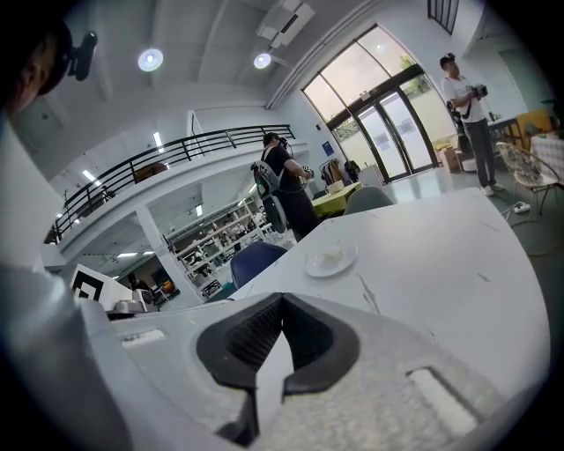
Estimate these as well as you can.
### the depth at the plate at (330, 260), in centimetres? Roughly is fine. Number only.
34

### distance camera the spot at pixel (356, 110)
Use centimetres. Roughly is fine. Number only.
279

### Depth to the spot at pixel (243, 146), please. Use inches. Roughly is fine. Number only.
125

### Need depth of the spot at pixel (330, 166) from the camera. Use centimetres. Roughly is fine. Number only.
373

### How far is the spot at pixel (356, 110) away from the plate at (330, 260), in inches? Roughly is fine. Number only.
182

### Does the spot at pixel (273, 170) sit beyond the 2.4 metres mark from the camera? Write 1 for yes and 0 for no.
0

